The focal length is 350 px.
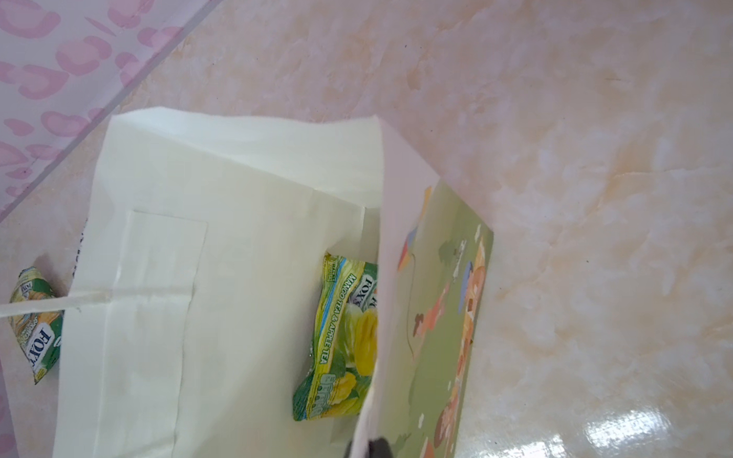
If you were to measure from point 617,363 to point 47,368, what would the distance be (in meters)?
0.78

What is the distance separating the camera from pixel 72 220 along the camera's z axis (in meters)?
0.58

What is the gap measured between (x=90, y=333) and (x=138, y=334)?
1.9cm

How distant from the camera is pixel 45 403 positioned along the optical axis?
57.4cm

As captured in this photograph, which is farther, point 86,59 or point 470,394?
point 86,59

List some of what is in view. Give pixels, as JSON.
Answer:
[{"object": "white printed paper bag", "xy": [219, 324]}]

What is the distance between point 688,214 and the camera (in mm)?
276

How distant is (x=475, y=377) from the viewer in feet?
1.05

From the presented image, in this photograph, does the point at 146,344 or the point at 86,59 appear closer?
the point at 146,344

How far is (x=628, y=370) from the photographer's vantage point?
27.8cm

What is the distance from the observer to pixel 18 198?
65.6 cm

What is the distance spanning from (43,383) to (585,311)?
81.3cm

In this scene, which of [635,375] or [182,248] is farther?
[635,375]

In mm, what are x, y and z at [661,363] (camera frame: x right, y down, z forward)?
(233, 100, 271)

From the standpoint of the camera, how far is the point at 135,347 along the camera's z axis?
17.1cm

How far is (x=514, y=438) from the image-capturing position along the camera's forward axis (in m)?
0.30

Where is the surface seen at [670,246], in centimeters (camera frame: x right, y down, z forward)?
(23.9, 1.3, 27.8)

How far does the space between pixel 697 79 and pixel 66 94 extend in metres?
0.76
